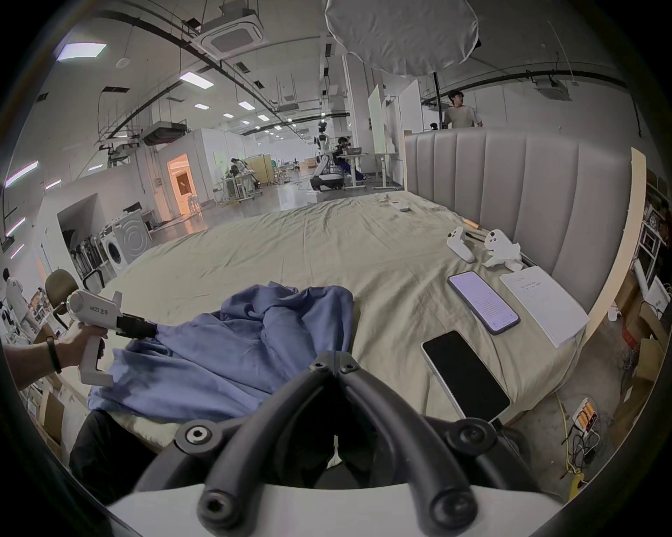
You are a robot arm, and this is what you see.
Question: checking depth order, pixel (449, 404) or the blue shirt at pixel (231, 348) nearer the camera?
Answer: Pixel (449, 404)

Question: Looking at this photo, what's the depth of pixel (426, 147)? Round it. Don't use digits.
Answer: Seventy-seven centimetres

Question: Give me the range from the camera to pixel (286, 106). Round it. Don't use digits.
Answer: Five hundred seventy-two centimetres

